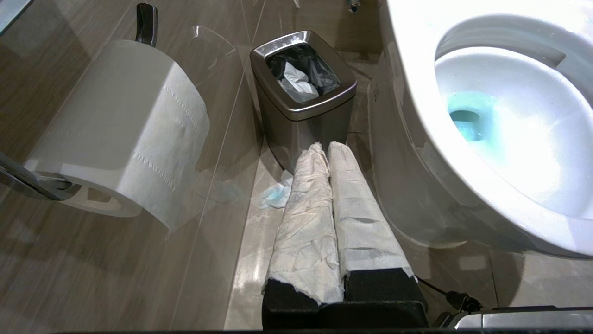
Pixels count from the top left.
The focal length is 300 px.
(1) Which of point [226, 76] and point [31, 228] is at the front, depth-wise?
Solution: point [31, 228]
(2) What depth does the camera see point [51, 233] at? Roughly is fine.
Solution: approx. 24 cm
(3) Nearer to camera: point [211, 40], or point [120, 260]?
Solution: point [120, 260]
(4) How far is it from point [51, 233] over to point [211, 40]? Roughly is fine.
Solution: approx. 37 cm
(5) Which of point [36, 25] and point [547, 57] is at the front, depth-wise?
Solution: point [36, 25]
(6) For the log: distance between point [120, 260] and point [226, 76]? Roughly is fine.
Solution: approx. 38 cm
